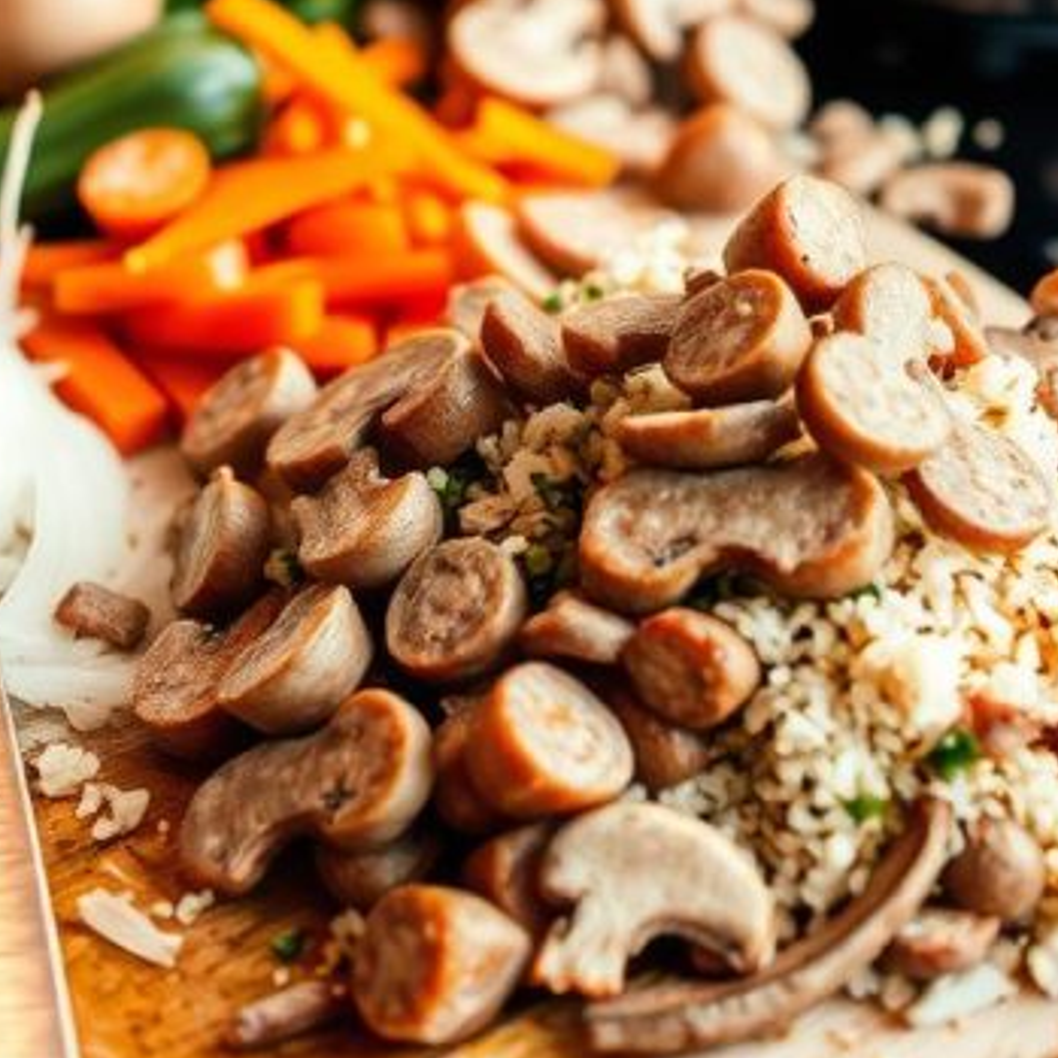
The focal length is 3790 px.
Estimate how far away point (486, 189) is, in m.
0.802
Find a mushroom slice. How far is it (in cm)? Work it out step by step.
Pixel: (789, 965)
Edge pixels: (601, 1056), (953, 826)
Span in the image = √((953 − 601)² + (1056 − 826)²) = 420 px
Physical span ≈ 7.0 cm
Distance from the camera = focal length × physical span / span in the image = 3790 × 7.0 / 420 = 63.2 cm
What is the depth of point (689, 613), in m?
0.646
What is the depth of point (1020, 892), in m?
0.642
